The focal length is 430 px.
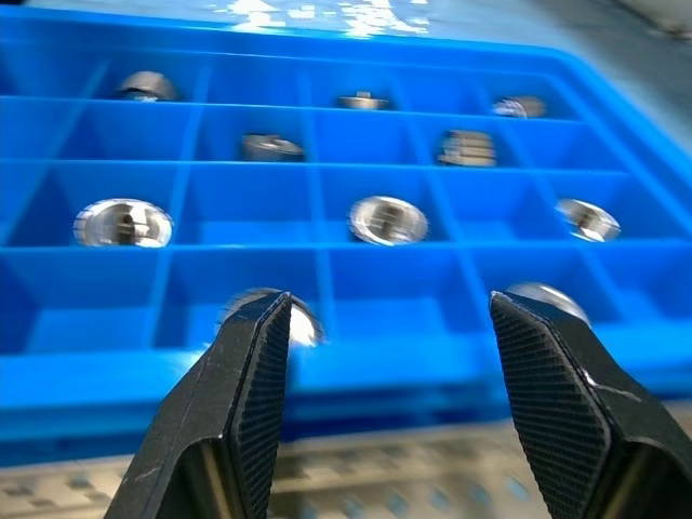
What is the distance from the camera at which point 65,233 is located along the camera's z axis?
0.598 ft

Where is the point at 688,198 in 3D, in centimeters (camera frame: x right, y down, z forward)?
(15.8, -2.9, 19.1)

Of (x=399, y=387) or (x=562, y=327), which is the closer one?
(x=562, y=327)

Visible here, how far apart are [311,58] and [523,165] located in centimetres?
13.7

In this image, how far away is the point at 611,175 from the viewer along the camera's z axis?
0.22 metres

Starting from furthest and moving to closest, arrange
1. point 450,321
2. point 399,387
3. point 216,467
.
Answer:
1. point 450,321
2. point 399,387
3. point 216,467

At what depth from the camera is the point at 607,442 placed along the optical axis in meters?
0.06

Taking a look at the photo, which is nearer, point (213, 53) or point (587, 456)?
point (587, 456)

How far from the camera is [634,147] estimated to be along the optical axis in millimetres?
222

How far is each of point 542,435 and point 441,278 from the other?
0.354ft

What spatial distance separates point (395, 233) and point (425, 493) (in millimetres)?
103

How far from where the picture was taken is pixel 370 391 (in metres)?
0.11

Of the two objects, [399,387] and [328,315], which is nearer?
[399,387]

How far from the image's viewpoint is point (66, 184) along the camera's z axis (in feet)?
0.60

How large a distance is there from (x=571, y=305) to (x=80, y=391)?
0.17 metres

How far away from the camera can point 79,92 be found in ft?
0.79

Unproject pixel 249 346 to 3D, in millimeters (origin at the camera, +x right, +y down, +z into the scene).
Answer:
(-16, 15, 74)

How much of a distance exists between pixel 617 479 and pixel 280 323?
0.06 metres

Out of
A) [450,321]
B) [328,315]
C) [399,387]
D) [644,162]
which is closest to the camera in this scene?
[399,387]

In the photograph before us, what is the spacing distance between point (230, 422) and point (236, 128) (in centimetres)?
19.0

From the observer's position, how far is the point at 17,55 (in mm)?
228

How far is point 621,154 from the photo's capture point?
22.5 centimetres

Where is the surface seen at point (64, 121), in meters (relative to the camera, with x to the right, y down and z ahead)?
(-0.135, -0.069, 0.208)
